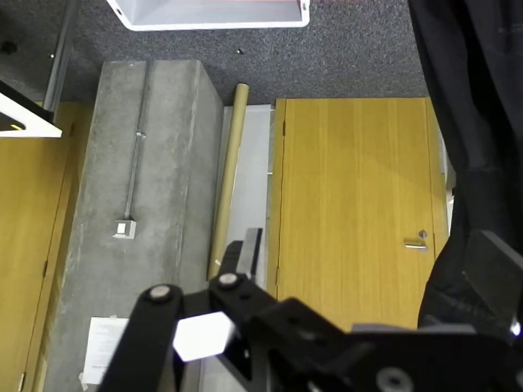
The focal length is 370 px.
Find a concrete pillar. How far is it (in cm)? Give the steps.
Position in the image: (165, 163)
Opposite edges: (73, 217), (209, 243)
Size in the image = √((209 - 73)² + (243 - 217)²) = 138 px
True size ≈ 73.4 cm
Depth = focal length · true size / size in the image = 370 · 73.4 / 138 = 196.8 cm
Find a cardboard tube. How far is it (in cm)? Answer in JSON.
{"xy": [228, 173], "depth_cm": 231.8}
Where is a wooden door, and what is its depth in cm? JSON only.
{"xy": [356, 191], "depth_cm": 232.0}
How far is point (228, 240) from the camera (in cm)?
236.2
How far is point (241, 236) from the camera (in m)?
2.366
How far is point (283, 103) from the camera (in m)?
2.511
